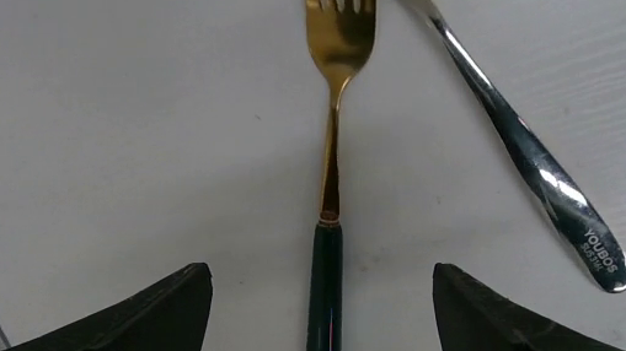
In Hebrew reading order, which of the gold fork @ column 340, row 27 or the silver fork @ column 572, row 214 would be read first? the silver fork
If the image were flipped so that left becomes right, which side of the gold fork @ column 340, row 27 would the silver fork @ column 572, row 214 be on, left or right? left
